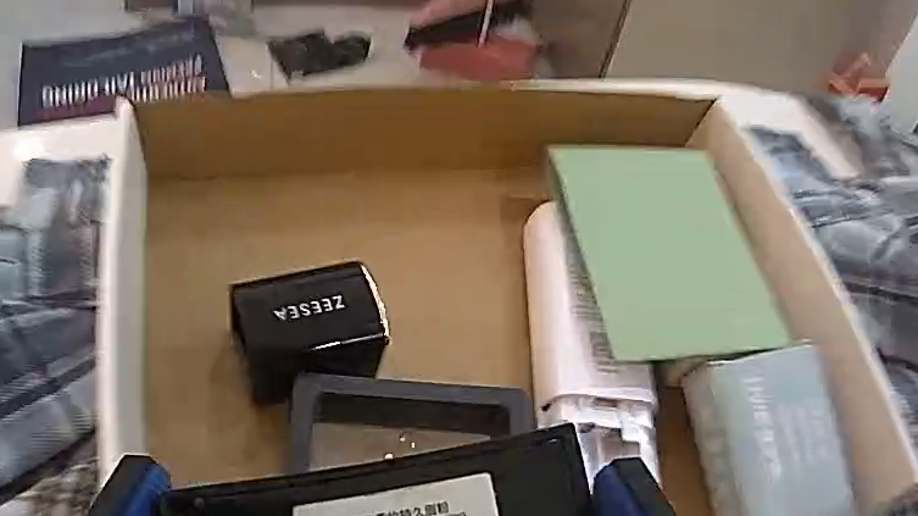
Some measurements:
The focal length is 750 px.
Relative to the pale blue pack seen at <772, 437>, is the camera's pointing error a leftward one? Yes.
A tool is carried from the white pack seen at <584, 327> straight over to the pale blue pack seen at <772, 437>. Does it head right or left in the picture? Right.
To move the green card seen at <663, 251> toward the middle of the image, do I slide it left or right? Left.
Would the test x > width / 2 evaluate to true for the green card seen at <663, 251>? Yes.
Taking the top-left corner as the origin, which would have the minimum y pixel coordinate, the pale blue pack seen at <772, 437> or the white pack seen at <584, 327>? The white pack.
If a curtain were drawn across the photo starting from the left edge, would the cardboard box seen at <122, 301> be hidden before the centre is? Yes.
